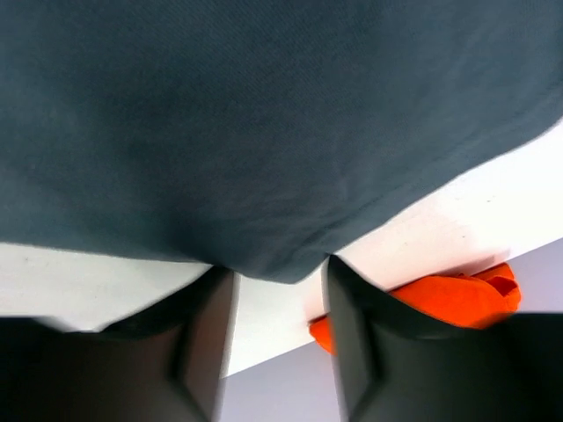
**Work out how far pixel [91, 269] is from the camera's viewpoint.**
~12.3 centimeters.

**How far away from the viewer does pixel [58, 193] sit?**
~8.6 centimeters.

**closer to camera: pixel [96, 258] or pixel [540, 401]?**
Pixel [540, 401].

**hey which is further back, pixel [401, 208] or pixel [336, 144]**
Pixel [401, 208].

**Give me the depth of pixel [334, 311].**
~11.2 centimeters.

